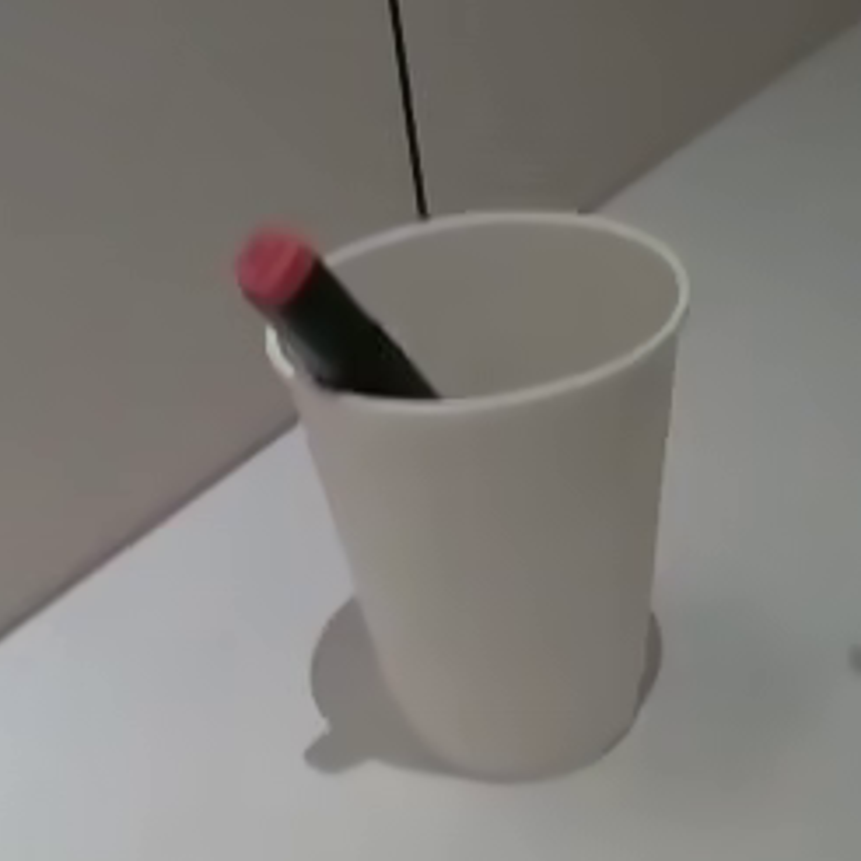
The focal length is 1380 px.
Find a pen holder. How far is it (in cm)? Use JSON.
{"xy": [488, 502], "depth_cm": 26.5}
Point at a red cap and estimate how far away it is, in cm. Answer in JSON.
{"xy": [278, 257], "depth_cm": 23.7}
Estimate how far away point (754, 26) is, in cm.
64.3
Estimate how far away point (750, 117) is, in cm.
64.4
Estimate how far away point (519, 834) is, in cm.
32.9
